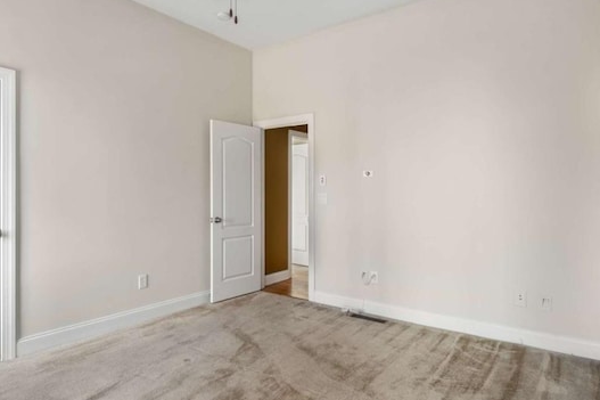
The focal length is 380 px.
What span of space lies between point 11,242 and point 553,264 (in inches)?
166

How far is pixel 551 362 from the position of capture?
289cm

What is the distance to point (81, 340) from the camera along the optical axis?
3256 millimetres

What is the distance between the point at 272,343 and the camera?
3217mm

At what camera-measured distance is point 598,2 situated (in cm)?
285

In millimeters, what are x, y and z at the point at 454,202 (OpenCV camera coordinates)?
(1416, 17, 3501)

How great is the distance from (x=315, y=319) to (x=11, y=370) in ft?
8.16

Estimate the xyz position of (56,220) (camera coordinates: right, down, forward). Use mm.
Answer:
(-2029, 169, 3097)

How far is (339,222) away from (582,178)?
2.20 metres

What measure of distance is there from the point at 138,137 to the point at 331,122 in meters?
2.06

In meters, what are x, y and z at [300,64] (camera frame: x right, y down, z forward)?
(0.00, -1.63, 4.48)

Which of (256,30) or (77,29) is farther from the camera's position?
(256,30)

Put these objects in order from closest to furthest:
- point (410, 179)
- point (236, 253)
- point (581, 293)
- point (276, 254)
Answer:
point (581, 293) → point (410, 179) → point (236, 253) → point (276, 254)

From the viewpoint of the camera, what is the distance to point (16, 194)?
286 cm

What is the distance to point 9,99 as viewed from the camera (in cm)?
280

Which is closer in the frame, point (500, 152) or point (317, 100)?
point (500, 152)

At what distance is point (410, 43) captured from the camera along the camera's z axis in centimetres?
371

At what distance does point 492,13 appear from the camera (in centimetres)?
327

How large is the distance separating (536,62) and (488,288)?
193 centimetres

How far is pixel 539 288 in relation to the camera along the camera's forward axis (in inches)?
124

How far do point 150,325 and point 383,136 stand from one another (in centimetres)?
297

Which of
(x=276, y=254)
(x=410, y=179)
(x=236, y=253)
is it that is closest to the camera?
(x=410, y=179)
